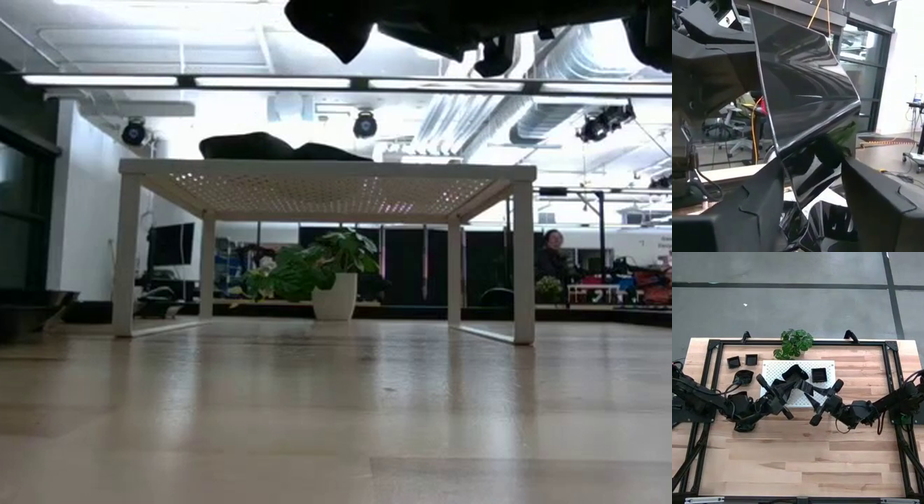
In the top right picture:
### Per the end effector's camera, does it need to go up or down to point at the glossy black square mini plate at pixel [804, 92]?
up

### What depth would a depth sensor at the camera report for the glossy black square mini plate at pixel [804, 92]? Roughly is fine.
0.11m

